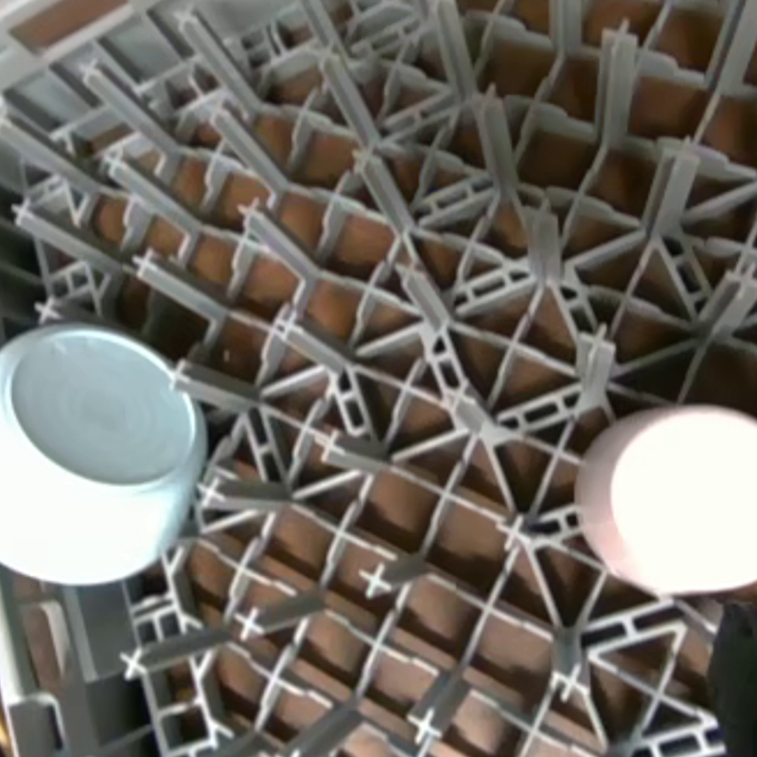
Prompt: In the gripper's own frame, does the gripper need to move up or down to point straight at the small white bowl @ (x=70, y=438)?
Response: down

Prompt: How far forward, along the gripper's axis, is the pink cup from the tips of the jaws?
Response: 13.1 centimetres

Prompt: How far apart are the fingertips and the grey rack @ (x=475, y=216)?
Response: 31.1 centimetres

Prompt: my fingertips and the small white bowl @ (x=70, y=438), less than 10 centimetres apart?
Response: nope

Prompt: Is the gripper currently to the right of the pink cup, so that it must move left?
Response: nope

